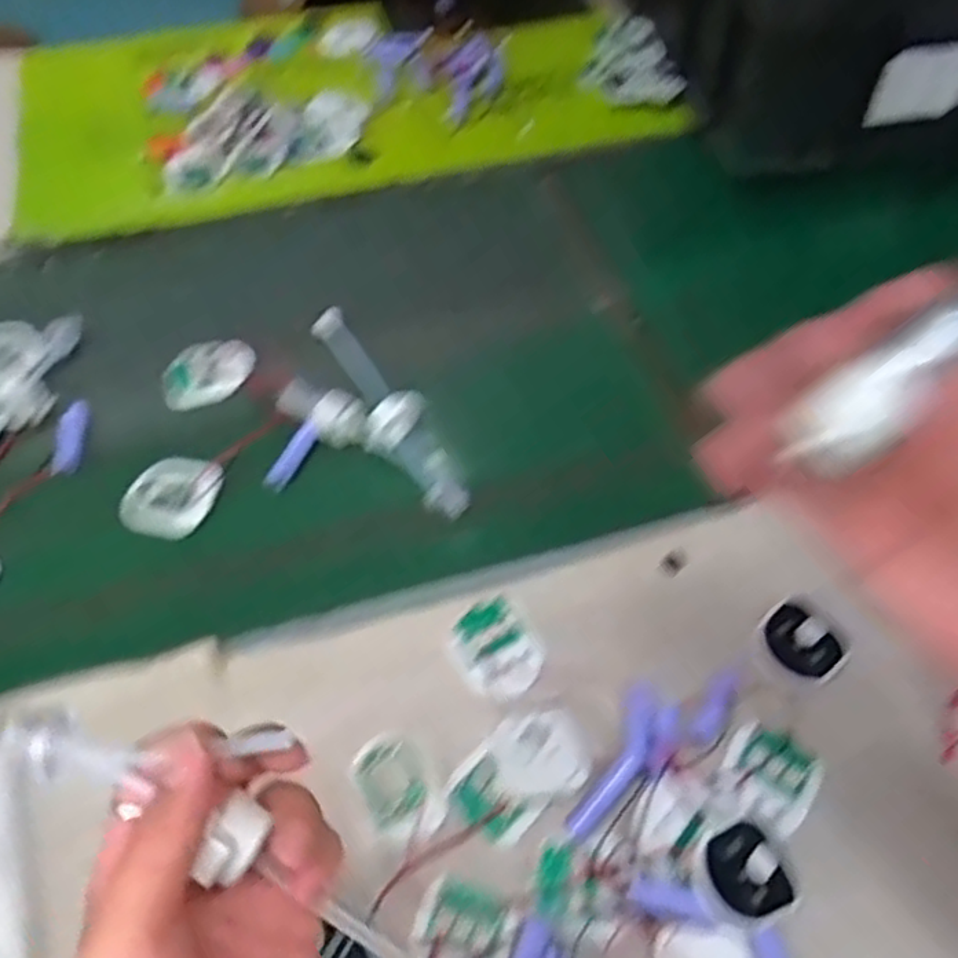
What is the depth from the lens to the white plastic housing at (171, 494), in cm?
57.5
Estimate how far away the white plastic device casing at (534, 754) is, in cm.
45.3
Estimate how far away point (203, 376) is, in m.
0.626
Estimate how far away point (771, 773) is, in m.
0.445
